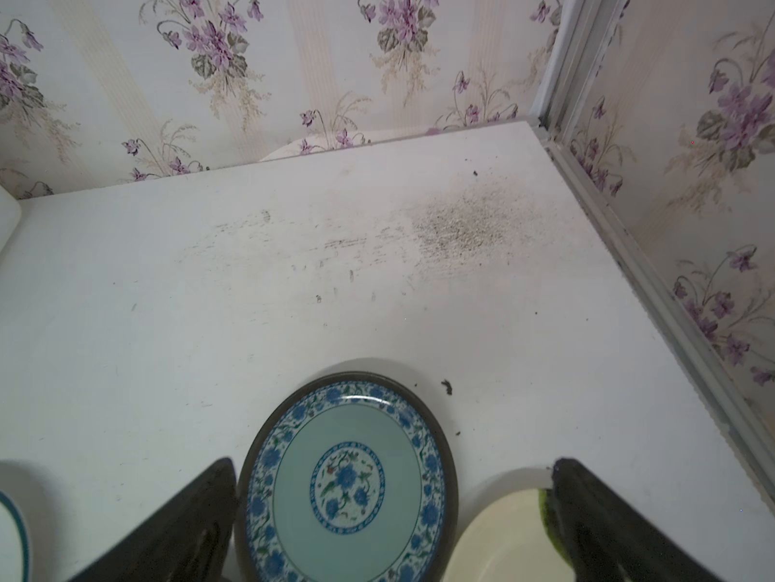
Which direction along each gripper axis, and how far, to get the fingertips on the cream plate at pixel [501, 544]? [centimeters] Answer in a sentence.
Move the gripper 7.4 centimetres to the right, 15.1 centimetres down and 5.9 centimetres forward.
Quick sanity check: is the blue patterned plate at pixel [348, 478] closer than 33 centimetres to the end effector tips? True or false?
True
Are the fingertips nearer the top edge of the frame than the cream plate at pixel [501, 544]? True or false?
True.
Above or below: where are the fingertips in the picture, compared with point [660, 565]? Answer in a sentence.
The fingertips appear above point [660, 565] in the picture.
